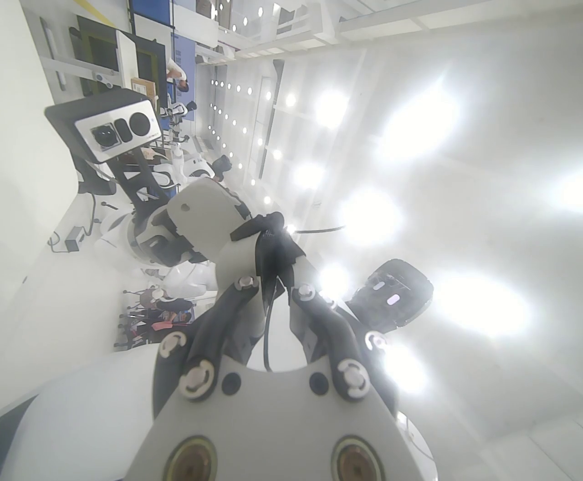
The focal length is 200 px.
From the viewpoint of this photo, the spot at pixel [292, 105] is 498 cm away.
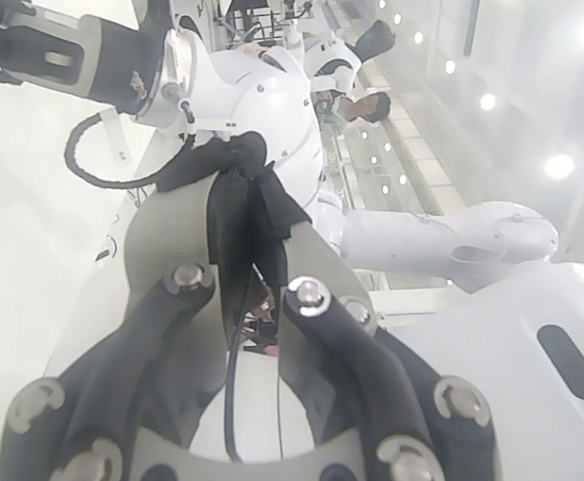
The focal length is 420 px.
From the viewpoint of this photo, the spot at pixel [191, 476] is 6 cm away.
